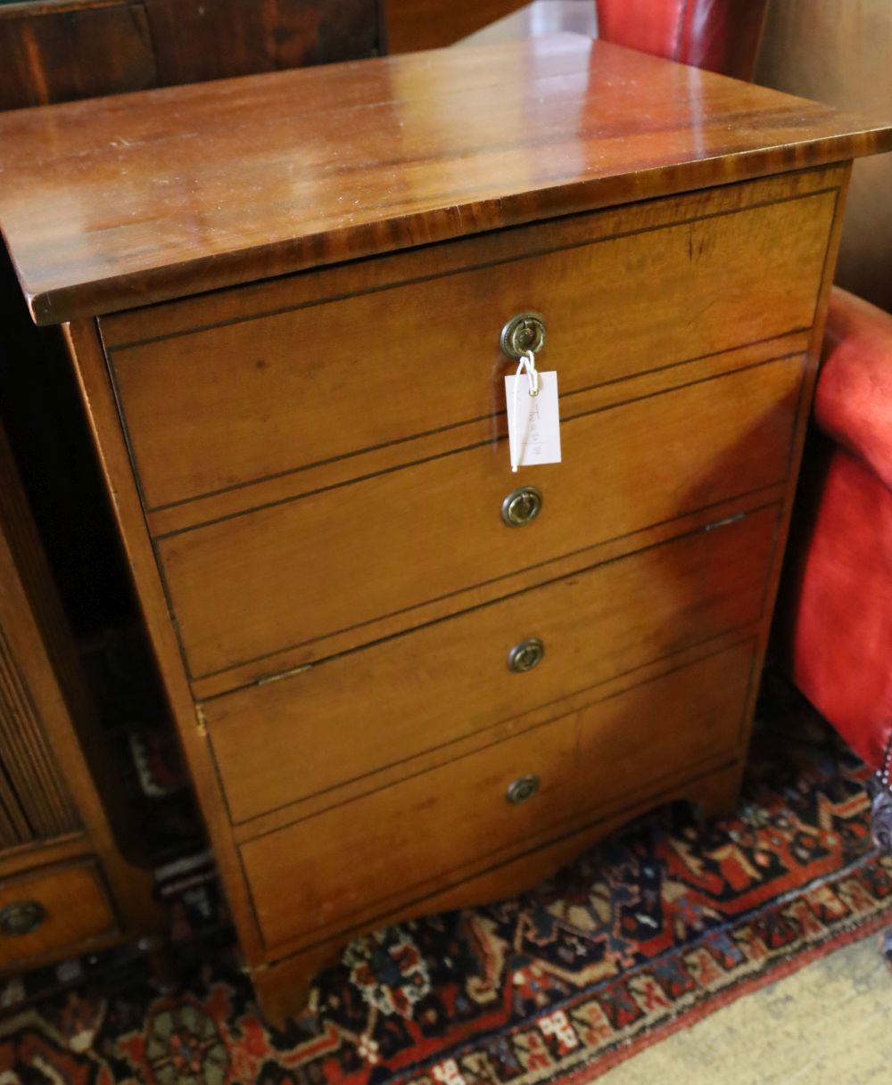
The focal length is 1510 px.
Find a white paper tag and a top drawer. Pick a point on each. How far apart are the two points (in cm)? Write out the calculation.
White paper tag: at (534, 421), depth ≈ 114.7 cm
Top drawer: at (455, 328), depth ≈ 109.1 cm
Gap in the image plane ≈ 8.8 cm
Depth gap = 114.7 − 109.1 = 5.6 cm
Total distance = √(gap in the image plane² + depth gap²) = √(8.8² + 5.6²) = 10.4 cm
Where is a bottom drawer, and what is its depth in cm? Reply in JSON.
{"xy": [494, 799], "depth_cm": 139.1}
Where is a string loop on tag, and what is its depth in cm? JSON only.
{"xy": [532, 391], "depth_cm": 113.3}
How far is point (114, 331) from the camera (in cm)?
99.1
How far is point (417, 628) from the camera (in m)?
1.23
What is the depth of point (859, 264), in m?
1.52
